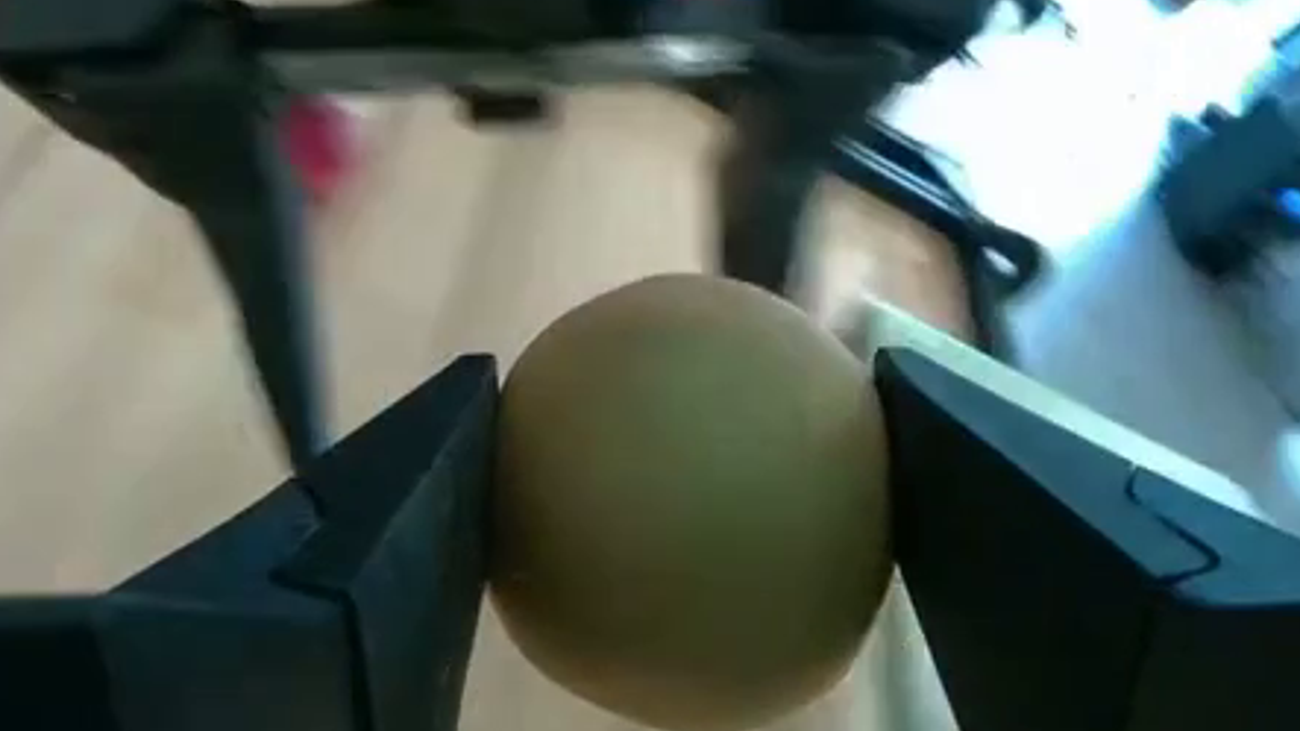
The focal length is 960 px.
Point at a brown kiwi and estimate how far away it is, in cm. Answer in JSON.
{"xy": [691, 497], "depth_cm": 9.2}
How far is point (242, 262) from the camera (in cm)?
16.7
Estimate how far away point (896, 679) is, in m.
0.277
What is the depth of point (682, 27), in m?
0.191
